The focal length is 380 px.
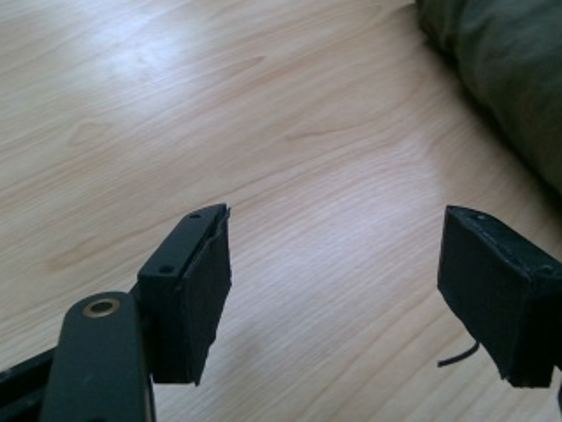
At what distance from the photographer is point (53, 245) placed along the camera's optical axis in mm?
162

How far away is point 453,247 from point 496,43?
0.485 feet

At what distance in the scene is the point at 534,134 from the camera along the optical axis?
17.5 cm

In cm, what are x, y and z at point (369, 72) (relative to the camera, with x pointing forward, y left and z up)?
(22.6, -5.3, 8.3)

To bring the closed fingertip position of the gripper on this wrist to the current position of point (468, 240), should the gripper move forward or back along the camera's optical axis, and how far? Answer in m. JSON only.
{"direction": "back", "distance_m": 0.027}

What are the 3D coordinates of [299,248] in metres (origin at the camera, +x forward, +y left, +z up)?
(0.167, -0.008, -0.016)

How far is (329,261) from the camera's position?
0.164 m

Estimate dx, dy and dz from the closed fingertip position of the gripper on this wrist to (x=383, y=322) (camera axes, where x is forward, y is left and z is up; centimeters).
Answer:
(3.9, -2.6, -3.8)

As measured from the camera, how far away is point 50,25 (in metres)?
0.230

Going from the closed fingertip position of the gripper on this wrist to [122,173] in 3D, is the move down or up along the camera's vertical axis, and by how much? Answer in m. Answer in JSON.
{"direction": "up", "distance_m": 0.025}

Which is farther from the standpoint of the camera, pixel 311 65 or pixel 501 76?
pixel 311 65

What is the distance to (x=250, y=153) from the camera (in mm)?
191

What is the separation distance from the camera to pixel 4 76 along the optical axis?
208 millimetres

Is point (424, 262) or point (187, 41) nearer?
point (424, 262)

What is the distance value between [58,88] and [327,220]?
0.157 metres

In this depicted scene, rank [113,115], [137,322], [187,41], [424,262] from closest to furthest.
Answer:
[137,322] < [424,262] < [113,115] < [187,41]

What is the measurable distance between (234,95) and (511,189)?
15.4 cm

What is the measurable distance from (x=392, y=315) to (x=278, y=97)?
12.9 cm

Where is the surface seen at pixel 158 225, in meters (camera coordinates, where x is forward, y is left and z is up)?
(0.169, 0.053, -0.006)

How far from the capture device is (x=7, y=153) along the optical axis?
18.3 cm

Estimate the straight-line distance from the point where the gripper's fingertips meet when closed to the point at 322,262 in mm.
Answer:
53

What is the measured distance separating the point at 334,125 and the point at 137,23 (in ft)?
0.453

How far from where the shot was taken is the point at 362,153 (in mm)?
195

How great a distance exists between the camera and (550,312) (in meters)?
0.066

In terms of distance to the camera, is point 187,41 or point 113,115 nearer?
point 113,115

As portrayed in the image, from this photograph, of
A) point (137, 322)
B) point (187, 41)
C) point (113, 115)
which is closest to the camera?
point (137, 322)
